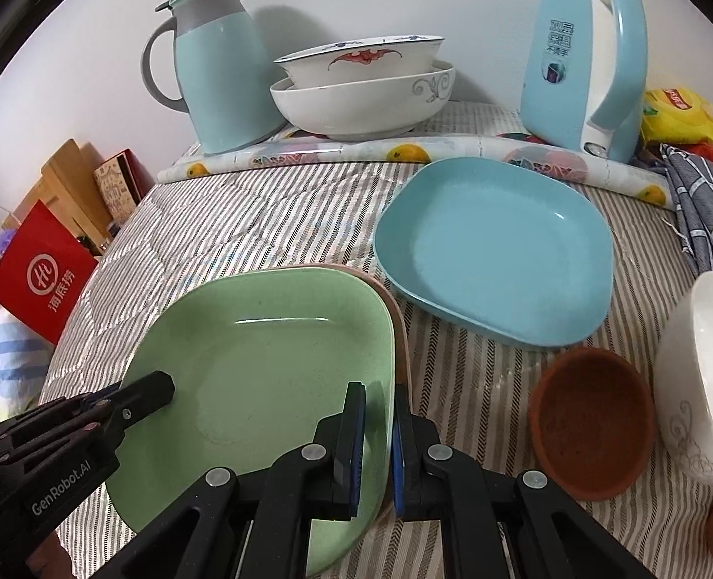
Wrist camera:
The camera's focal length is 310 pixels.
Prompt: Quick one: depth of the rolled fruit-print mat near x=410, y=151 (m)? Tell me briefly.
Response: Around 0.247 metres.

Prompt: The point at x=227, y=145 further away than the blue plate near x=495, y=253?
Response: yes

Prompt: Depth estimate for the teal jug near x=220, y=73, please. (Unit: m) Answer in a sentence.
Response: I'd estimate 0.269 metres.

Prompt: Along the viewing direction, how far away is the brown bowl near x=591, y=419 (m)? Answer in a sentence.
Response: I'd say 0.108 metres.

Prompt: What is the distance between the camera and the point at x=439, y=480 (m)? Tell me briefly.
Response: About 0.065 metres from the camera.

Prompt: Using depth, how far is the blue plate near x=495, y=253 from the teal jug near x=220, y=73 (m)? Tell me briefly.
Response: Close to 0.350 metres.

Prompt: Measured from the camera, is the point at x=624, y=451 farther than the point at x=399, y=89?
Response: no

